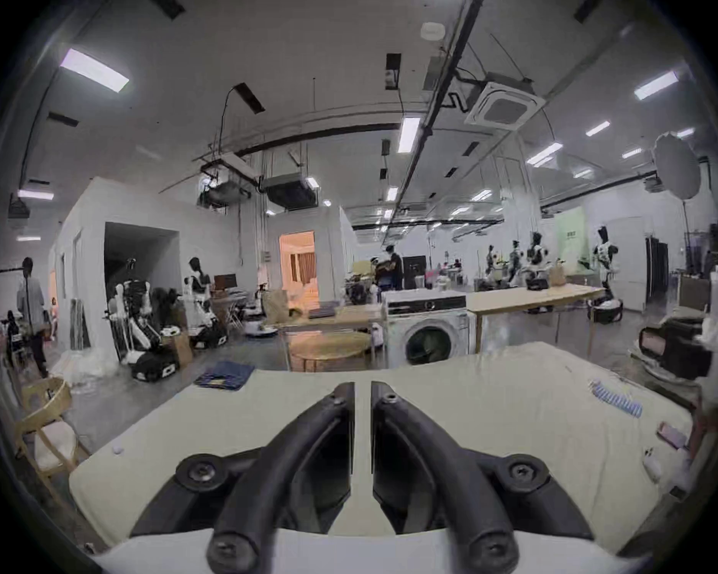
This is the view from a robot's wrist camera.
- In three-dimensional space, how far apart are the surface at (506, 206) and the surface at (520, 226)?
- around 82 centimeters
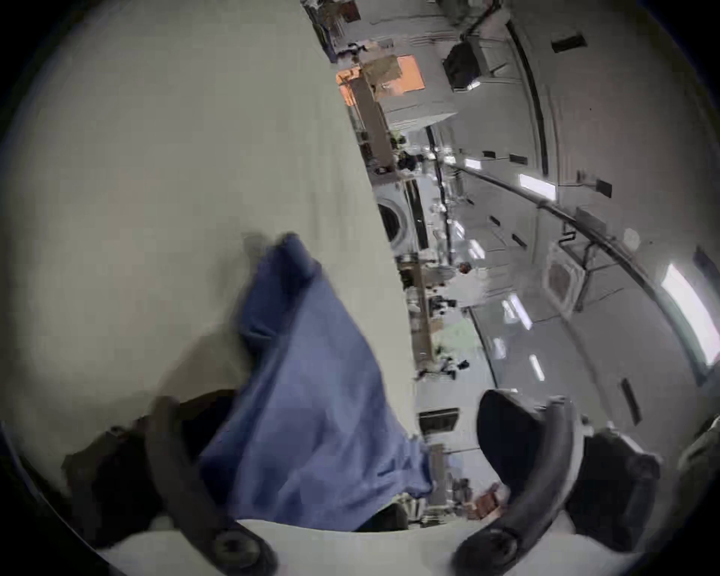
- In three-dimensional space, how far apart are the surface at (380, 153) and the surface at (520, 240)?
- around 786 centimeters
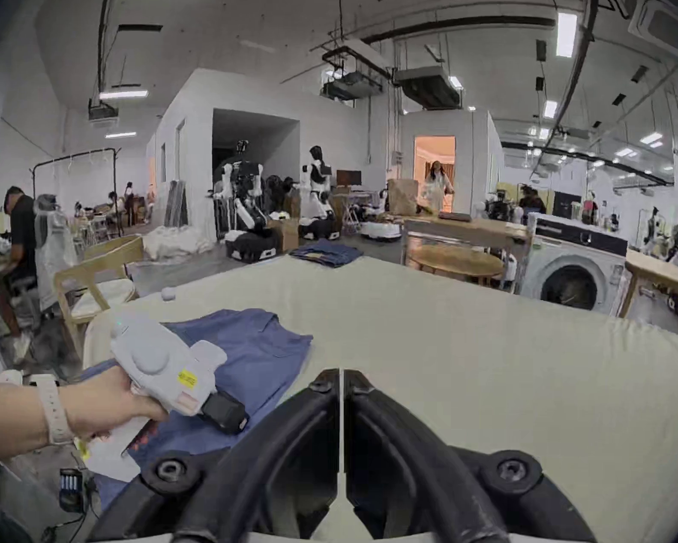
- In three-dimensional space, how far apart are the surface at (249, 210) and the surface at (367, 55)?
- around 342 centimeters
